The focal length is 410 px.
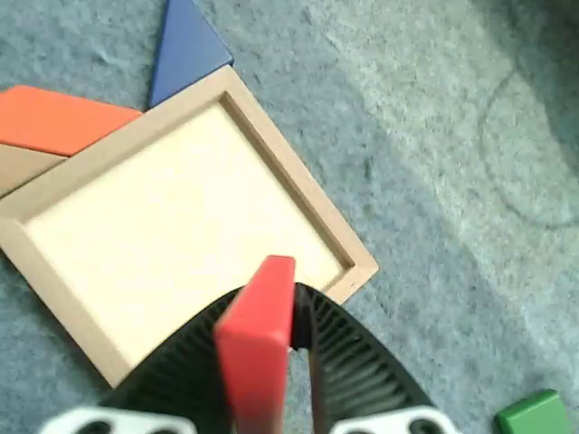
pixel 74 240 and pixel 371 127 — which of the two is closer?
pixel 74 240

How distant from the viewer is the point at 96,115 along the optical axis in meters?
0.171

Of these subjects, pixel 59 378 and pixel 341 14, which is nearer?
pixel 59 378

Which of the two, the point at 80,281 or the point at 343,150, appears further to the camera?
the point at 343,150

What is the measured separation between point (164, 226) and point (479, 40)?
0.733ft

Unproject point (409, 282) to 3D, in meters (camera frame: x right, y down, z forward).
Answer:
(0.057, 0.034, 0.216)

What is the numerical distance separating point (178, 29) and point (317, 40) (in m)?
0.074

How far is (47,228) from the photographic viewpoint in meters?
0.165

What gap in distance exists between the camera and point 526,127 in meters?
0.260

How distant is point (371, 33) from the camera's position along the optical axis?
0.234 m

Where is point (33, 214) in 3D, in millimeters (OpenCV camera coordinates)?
(-106, -1, 163)

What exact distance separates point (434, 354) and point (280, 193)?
11.6 cm

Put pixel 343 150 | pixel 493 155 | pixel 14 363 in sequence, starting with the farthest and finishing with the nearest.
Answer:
pixel 493 155
pixel 343 150
pixel 14 363

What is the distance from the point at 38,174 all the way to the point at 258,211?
91 mm

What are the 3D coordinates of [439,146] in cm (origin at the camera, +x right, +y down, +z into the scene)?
(8.0, -4.1, 23.6)

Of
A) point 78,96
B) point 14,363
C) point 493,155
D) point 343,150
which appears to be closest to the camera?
point 14,363

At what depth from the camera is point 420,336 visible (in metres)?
0.212

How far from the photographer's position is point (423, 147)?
23.3 cm

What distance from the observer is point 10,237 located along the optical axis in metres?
0.156

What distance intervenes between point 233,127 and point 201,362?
131mm

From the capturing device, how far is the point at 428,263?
8.71 inches

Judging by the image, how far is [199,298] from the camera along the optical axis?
0.179m

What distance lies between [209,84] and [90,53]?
5.4 cm
